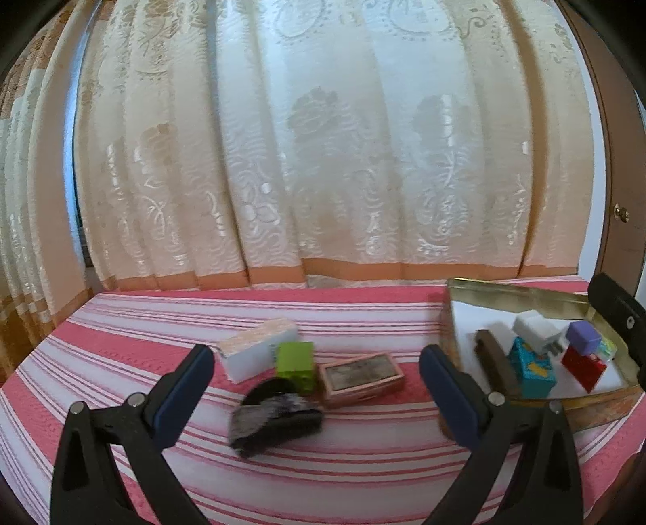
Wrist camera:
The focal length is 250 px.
[request] What's the camera depth reading for pixel (485,116)?
(A) 14.4 centimetres
(B) 27.5 centimetres
(C) 52.3 centimetres
[reply] B
[request] Can you tell if pixel (367,91) is more than 50 centimetres away from the camera?
(A) No
(B) Yes
[reply] A
[request] Pixel (300,215) is how far from the camera?
(A) 65.5 centimetres
(B) 37.6 centimetres
[reply] B
[request] Does pixel (186,311) appear closer to the camera than pixel (350,419) in this picture?
(A) No
(B) Yes
[reply] A
[request] Find the distance between pixel (350,419) and pixel (284,259).
(A) 2.5 centimetres
(B) 25.3 centimetres
(C) 11.6 centimetres
(D) 5.3 centimetres
[reply] B
[request] How far into the scene is pixel (284,259), counting from the camera?
(A) 6.1 centimetres
(B) 37.0 centimetres
(C) 20.3 centimetres
(D) 11.1 centimetres
[reply] B
